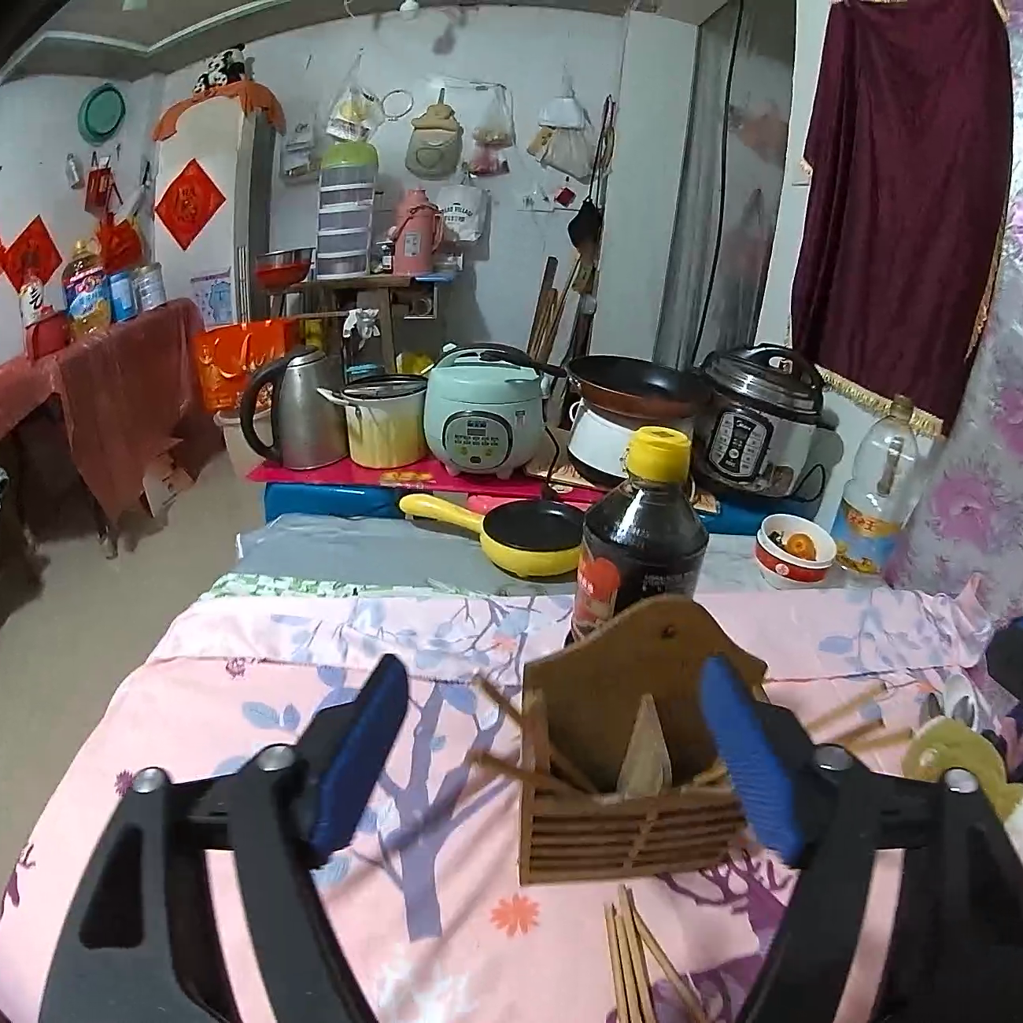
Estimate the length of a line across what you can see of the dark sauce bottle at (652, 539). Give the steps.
True span ≈ 7.2 cm
Edge pixels: (583, 529), (706, 547)
Span in pixels = √((706 − 583)² + (547 − 529)²) = 124 px
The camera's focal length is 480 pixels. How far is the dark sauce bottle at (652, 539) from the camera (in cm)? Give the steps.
Depth = focal length × true span ÷ span in pixels = 480 × 7.2 ÷ 124 = 27.9 cm
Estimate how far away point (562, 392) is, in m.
0.878
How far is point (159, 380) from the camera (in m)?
1.244
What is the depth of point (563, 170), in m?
1.715
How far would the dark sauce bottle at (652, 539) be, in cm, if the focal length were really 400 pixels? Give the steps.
Depth = focal length × true span ÷ span in pixels = 400 × 7.2 ÷ 124 = 23.2 cm
